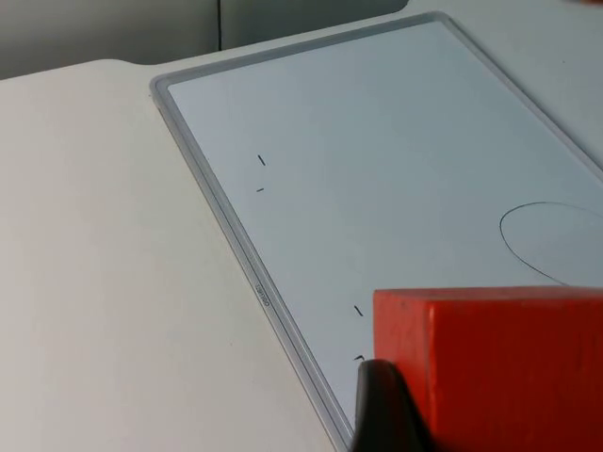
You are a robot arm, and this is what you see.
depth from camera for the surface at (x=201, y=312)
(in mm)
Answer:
475 mm
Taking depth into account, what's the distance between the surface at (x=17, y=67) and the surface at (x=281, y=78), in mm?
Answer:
300 mm
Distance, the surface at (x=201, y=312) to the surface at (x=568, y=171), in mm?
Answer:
403 mm
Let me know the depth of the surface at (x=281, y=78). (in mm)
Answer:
649 mm
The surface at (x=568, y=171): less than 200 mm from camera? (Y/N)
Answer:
N
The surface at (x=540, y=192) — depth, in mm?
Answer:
584 mm
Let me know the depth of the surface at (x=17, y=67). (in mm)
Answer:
661 mm
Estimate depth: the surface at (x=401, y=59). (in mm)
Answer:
690 mm
